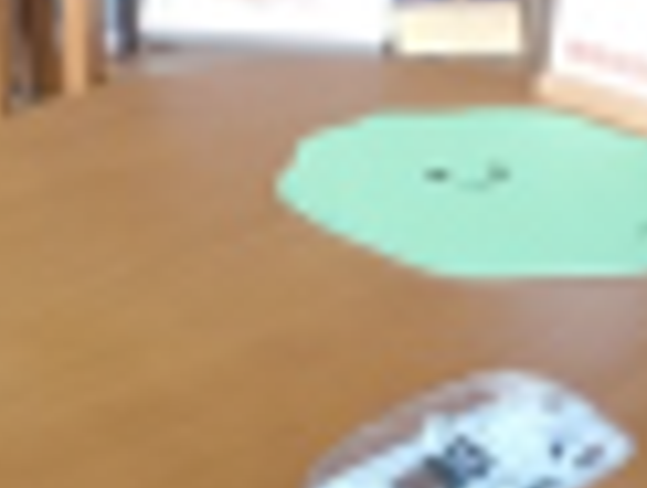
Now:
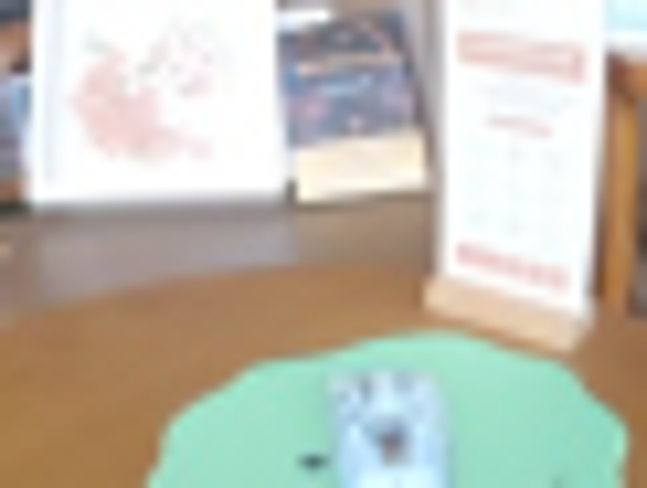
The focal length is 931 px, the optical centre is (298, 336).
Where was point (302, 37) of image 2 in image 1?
out of view
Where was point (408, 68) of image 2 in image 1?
out of view
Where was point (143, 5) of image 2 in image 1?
out of view
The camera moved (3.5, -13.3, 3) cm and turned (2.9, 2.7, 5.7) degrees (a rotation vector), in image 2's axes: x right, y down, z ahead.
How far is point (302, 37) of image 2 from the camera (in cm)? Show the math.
Match in image 1: out of view, so can't triangulate
Depth ≈ 106.9 cm
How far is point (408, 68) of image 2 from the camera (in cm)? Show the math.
Match in image 1: out of view, so can't triangulate
Depth ≈ 106.5 cm
